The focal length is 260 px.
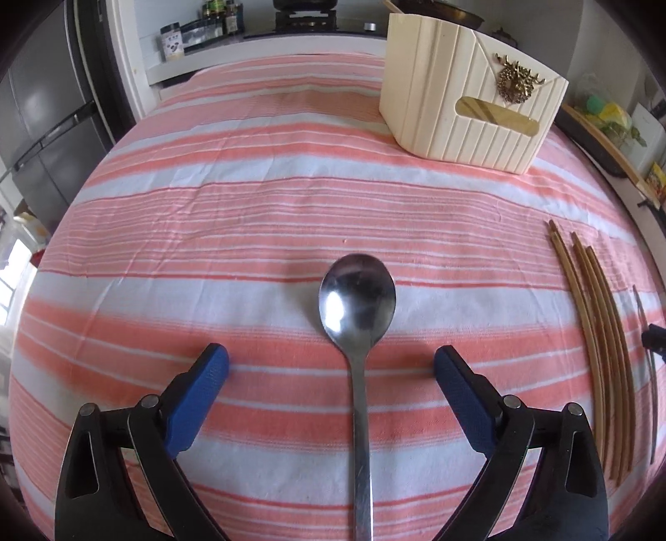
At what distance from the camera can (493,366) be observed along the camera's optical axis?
0.351ft

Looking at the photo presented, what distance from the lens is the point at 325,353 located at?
112 millimetres

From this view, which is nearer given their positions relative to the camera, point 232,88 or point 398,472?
point 398,472

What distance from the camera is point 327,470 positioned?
8.5 centimetres

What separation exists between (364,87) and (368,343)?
343mm

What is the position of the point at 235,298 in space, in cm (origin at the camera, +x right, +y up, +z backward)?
(-4.8, -1.1, -12.4)

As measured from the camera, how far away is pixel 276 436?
0.300ft

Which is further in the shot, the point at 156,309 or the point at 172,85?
the point at 172,85

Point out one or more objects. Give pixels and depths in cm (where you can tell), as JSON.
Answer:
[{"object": "steel spoon", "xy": [357, 299], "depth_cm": 11.5}, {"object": "cream ribbed utensil holder", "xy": [469, 95], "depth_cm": 13.8}, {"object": "fridge", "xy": [45, 104]}]

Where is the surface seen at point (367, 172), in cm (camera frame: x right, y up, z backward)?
(2.7, 7.5, -17.7)

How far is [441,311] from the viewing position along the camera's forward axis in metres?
0.123

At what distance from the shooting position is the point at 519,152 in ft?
0.580

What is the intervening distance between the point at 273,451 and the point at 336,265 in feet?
0.290

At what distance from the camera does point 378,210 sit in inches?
6.20

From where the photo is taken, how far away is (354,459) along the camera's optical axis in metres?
0.087

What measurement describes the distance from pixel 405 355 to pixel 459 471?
0.066 metres

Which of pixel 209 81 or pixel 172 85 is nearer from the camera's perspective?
pixel 209 81

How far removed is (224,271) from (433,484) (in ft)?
0.492
